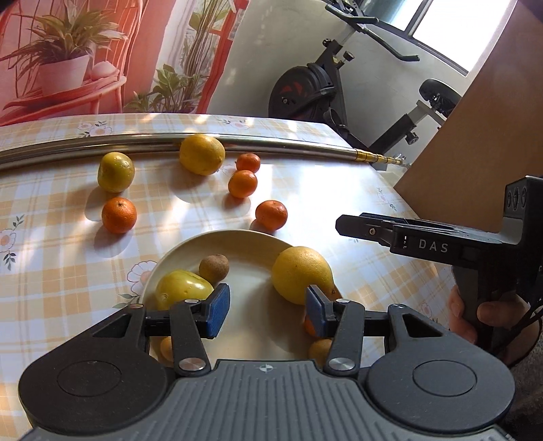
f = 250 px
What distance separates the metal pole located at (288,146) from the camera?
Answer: roughly 0.442 m
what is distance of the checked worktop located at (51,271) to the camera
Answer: roughly 0.172 m
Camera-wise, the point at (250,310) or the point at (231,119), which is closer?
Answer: the point at (250,310)
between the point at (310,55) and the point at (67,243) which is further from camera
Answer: the point at (310,55)
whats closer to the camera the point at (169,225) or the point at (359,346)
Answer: the point at (359,346)
